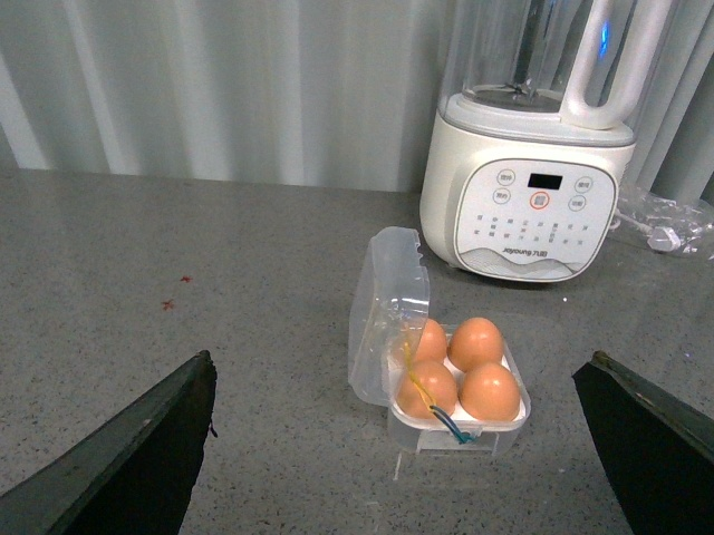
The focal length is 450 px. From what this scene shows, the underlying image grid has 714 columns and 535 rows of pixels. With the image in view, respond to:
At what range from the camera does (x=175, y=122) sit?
27.44 inches

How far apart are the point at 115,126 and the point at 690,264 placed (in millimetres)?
877

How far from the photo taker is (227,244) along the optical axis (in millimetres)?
567

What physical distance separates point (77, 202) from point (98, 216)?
0.07 m

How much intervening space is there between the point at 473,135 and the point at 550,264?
0.531ft

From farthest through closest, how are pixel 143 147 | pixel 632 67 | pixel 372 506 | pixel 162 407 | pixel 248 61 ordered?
pixel 143 147, pixel 248 61, pixel 632 67, pixel 372 506, pixel 162 407

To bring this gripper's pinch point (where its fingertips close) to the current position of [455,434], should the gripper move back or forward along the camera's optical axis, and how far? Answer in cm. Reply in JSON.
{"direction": "forward", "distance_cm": 19.9}

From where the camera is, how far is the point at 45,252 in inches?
20.68

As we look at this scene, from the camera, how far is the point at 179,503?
0.08 metres

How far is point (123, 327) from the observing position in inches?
16.48

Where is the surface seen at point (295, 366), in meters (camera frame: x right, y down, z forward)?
(-0.053, 0.080, 0.388)

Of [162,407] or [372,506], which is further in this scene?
[372,506]

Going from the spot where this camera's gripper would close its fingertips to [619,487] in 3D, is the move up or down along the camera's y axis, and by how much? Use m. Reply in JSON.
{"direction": "down", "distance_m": 0.021}

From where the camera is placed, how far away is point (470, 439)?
30.9 centimetres

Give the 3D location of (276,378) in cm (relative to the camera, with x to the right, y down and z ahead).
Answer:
(-6.7, 8.8, 37.4)

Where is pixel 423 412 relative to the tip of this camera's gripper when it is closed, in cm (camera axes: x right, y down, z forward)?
(3.7, 7.5, 20.5)

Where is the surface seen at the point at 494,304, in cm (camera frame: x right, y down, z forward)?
(15.4, 3.4, 49.5)

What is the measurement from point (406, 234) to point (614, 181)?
0.28 meters

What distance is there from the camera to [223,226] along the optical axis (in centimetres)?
61.2

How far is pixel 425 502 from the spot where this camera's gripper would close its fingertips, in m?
0.23

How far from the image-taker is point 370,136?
27.23 inches

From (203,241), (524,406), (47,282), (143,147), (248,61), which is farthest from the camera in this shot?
(143,147)

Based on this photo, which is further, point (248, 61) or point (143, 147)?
point (143, 147)

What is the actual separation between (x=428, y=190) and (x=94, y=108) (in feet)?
1.80

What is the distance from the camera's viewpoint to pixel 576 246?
0.47 m

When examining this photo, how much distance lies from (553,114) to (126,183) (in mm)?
648

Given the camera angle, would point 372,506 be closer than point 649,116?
Yes
